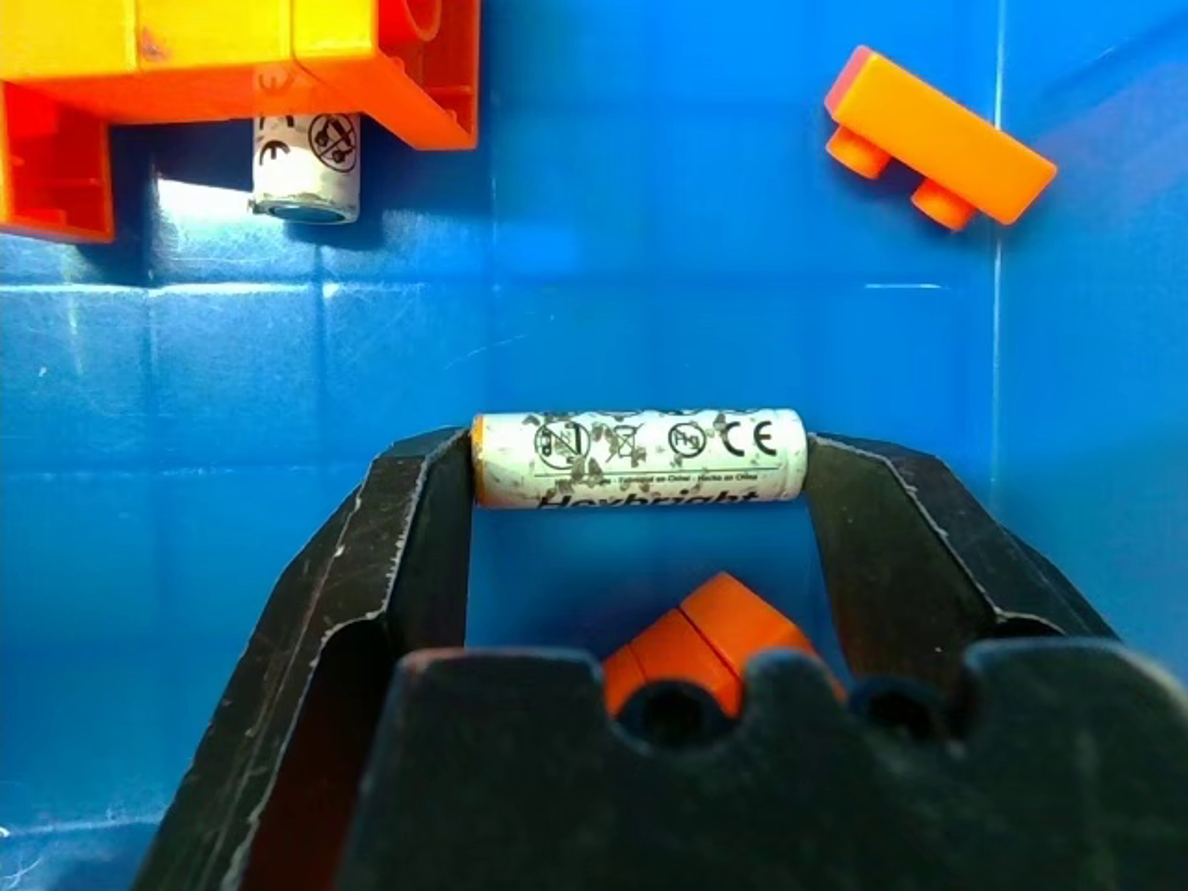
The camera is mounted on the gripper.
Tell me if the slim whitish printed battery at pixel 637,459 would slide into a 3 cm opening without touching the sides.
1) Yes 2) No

1

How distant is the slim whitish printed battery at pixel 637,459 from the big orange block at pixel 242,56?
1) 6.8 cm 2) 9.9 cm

1

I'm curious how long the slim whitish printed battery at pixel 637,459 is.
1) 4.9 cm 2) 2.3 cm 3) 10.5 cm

1

